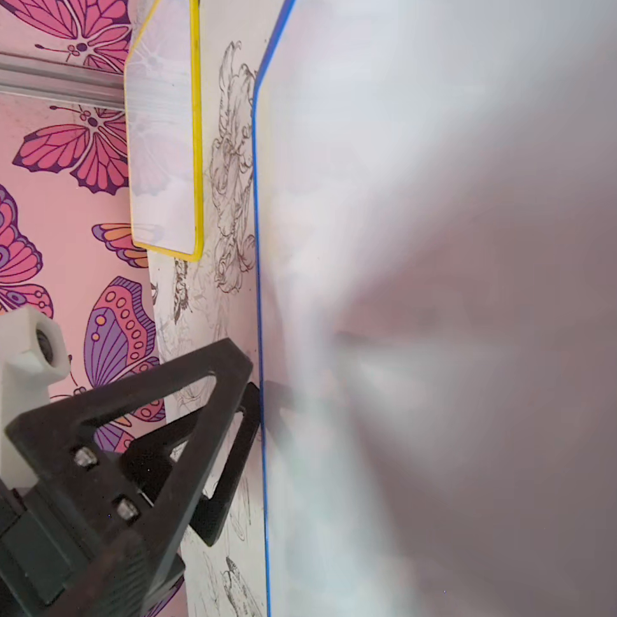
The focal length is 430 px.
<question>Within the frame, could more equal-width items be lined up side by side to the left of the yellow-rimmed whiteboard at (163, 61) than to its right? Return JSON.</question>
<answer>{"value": "no"}</answer>
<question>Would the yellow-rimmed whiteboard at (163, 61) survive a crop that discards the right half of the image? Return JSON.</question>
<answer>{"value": "yes"}</answer>
